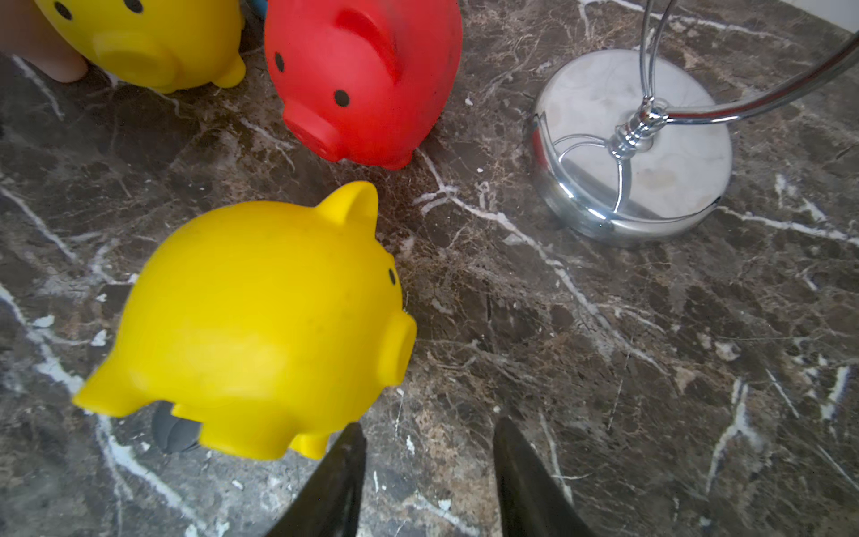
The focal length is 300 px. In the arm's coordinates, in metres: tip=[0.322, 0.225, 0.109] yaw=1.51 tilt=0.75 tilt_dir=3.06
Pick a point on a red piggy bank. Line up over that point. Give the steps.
Red piggy bank: at (362, 60)
Spot straight below the gripper: (425, 401)
Offset right in the picture ~ -0.033 m
Offset up in the picture ~ 0.144 m
Picture right, in the arm's axes = (cos(yaw), sin(yaw)) = (cos(1.51), sin(1.51)) = (0.061, 0.998)
Picture up, in the arm's axes = (-sin(yaw), cos(yaw)) = (-0.998, 0.061)
Move = offset right * picture right + offset up * picture up = -0.033 * (0.061, 0.998) + 0.144 * (-0.998, 0.061) = (-0.146, -0.024) m
New position = tip + move = (0.322, 0.225) + (-0.146, -0.024) = (0.176, 0.201) m
Length of the move = sqrt((-0.146)**2 + (-0.024)**2) = 0.148 m
Lined up before the move (within 0.02 m)? 0.148 >= 0.02, so no
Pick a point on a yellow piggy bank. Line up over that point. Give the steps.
Yellow piggy bank: at (266, 334)
Spot straight below the gripper: (425, 401)
Offset right in the picture ~ -0.054 m
Offset up in the picture ~ 0.029 m
Picture right, in the arm's axes = (cos(yaw), sin(yaw)) = (cos(1.51), sin(1.51)) = (0.061, 0.998)
Picture up, in the arm's axes = (-sin(yaw), cos(yaw)) = (-0.998, 0.061)
Move = offset right * picture right + offset up * picture up = -0.054 * (0.061, 0.998) + 0.029 * (-0.998, 0.061) = (-0.032, -0.052) m
New position = tip + move = (0.322, 0.225) + (-0.032, -0.052) = (0.290, 0.173) m
Length of the move = sqrt((-0.032)**2 + (-0.052)**2) = 0.061 m
Lined up before the move (within 0.02 m)? 0.061 >= 0.02, so no
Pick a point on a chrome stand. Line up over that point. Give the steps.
Chrome stand: at (624, 204)
Spot straight below the gripper: (425, 401)
Offset right in the picture ~ 0.130 m
Offset up in the picture ~ 0.118 m
Picture right, in the arm's axes = (cos(yaw), sin(yaw)) = (cos(1.51), sin(1.51)) = (0.061, 0.998)
Picture up, in the arm's axes = (-sin(yaw), cos(yaw)) = (-0.998, 0.061)
Move = offset right * picture right + offset up * picture up = 0.130 * (0.061, 0.998) + 0.118 * (-0.998, 0.061) = (-0.110, 0.137) m
New position = tip + move = (0.322, 0.225) + (-0.110, 0.137) = (0.212, 0.362) m
Length of the move = sqrt((-0.110)**2 + 0.137**2) = 0.176 m
Lined up before the move (within 0.02 m)? 0.176 >= 0.02, so no
